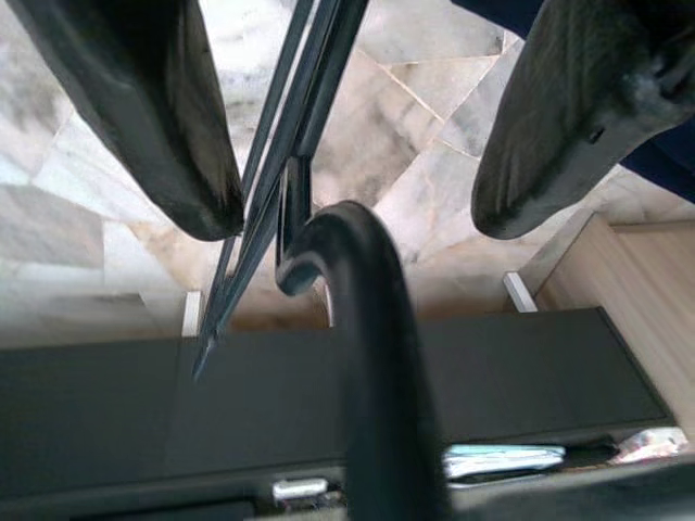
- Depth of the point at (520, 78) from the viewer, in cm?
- 8 centimeters
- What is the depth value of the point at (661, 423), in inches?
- 39 inches
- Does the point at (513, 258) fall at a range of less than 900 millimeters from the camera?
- no
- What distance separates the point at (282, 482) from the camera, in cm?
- 89 centimeters
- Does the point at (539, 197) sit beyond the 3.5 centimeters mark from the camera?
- yes
